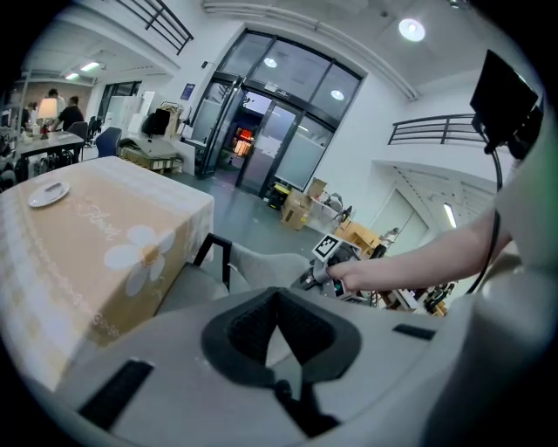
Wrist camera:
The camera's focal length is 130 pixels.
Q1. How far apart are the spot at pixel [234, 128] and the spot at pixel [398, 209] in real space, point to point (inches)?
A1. about 227.1 in

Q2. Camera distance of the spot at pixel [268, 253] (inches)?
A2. about 66.1 in

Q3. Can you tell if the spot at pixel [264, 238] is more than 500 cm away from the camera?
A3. no

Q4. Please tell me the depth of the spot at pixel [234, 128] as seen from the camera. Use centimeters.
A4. about 337.2 cm

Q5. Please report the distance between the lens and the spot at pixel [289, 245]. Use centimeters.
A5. about 212.4 cm

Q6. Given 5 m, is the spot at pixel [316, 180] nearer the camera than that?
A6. yes

